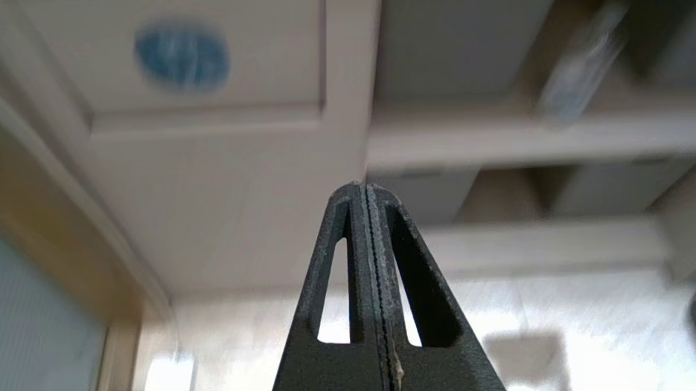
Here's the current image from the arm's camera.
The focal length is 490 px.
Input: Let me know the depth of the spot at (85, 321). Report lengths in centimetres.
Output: 85.2
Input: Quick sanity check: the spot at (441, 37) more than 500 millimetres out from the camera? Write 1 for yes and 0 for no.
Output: 1
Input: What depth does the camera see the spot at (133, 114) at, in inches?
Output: 24.3
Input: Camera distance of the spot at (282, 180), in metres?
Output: 0.745
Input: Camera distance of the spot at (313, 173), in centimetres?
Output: 73.8
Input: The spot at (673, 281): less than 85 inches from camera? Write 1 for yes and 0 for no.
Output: 1
